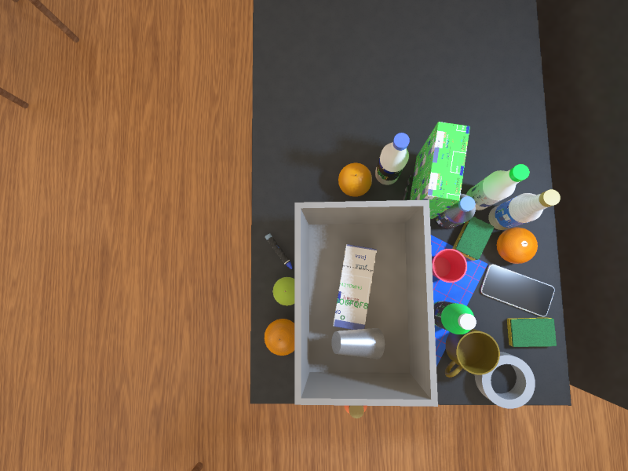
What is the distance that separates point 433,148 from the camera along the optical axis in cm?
77.8

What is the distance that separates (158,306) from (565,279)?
1.48 meters

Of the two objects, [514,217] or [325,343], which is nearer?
[514,217]

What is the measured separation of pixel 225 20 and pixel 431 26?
1.12 meters

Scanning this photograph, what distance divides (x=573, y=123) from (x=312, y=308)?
0.88 metres

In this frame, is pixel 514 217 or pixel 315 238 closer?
pixel 514 217

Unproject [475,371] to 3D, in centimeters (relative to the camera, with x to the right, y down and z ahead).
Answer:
(34.9, 29.5, 85.6)

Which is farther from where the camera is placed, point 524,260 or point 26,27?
point 26,27

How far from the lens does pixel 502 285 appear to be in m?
0.94

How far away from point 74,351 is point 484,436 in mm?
1686

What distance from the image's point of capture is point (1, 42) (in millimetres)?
1849

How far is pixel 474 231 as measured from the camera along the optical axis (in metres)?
0.93

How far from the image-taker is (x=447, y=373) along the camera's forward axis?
2.877 ft

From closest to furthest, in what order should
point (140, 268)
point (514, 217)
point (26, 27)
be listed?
point (514, 217) → point (140, 268) → point (26, 27)

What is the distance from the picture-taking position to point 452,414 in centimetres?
153.1

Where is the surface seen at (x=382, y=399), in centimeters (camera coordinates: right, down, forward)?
(12.5, 29.9, 72.2)

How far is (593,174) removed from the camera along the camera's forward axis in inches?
39.54

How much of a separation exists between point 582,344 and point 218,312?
4.117ft

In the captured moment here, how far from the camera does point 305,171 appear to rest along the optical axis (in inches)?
39.73

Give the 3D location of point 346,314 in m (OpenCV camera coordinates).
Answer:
(0.073, 0.177, 0.890)

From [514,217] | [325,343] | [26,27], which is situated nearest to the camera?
[514,217]

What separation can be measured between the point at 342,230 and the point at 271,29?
22.74 inches

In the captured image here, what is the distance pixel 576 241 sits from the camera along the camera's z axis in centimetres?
108.2
